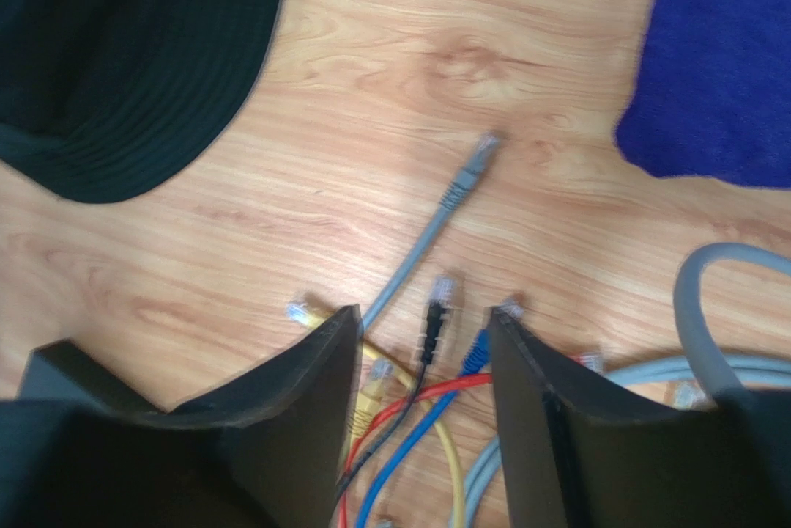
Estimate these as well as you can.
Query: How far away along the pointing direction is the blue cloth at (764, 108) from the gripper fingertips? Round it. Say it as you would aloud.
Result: three inches
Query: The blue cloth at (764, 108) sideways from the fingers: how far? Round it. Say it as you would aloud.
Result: right five inches
